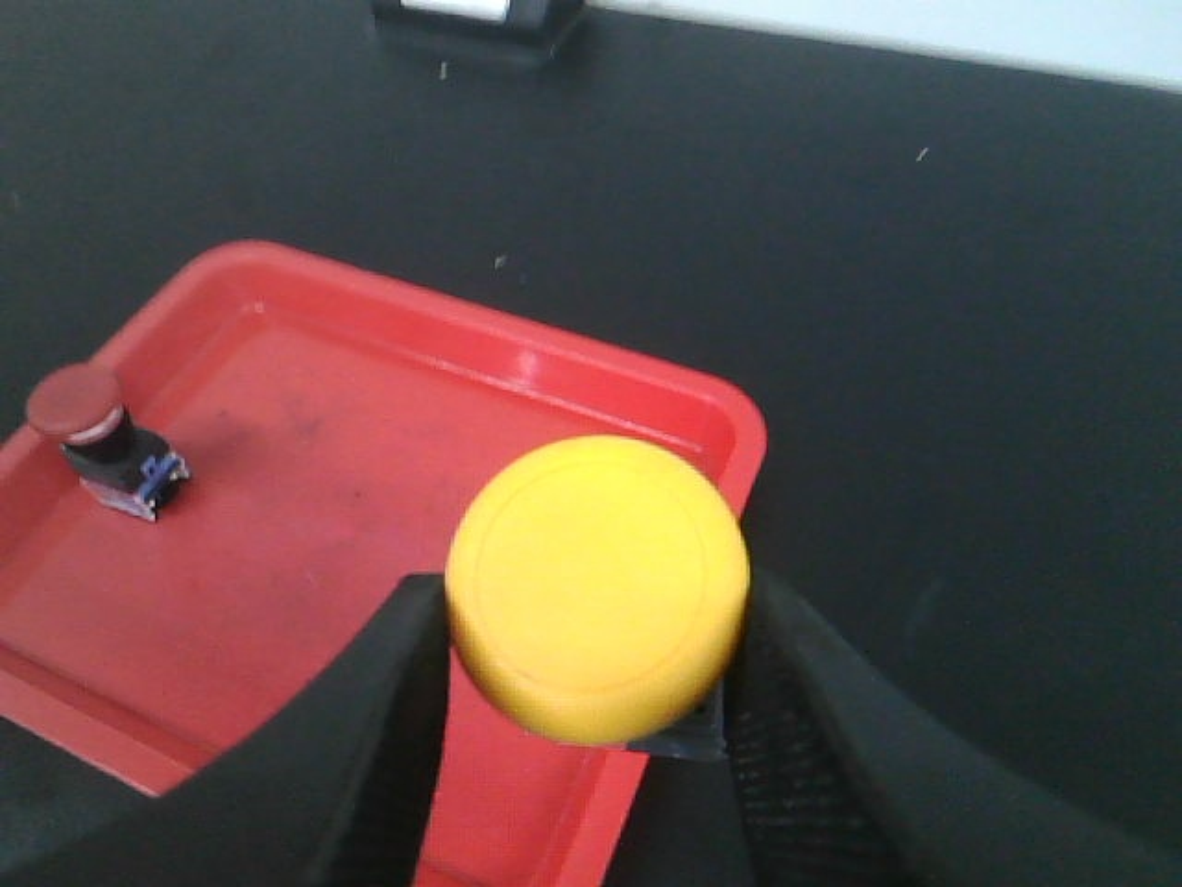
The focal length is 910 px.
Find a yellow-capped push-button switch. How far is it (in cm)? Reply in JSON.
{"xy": [597, 562], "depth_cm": 11.2}
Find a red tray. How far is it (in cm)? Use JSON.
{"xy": [338, 401], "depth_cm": 48.4}
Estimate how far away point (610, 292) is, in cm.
53.0
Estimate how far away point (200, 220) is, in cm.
58.5
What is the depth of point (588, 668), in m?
0.107
